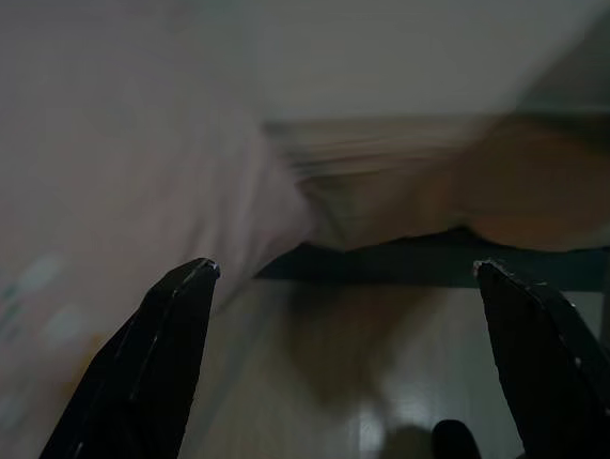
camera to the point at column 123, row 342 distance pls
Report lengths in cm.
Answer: 7.7cm.
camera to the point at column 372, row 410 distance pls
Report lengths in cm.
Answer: 69.3cm.
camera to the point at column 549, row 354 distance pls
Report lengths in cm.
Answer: 7.5cm.
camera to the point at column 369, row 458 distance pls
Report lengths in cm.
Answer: 64.0cm.
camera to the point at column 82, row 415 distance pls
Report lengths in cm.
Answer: 6.6cm.
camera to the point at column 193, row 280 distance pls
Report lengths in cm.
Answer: 9.5cm.
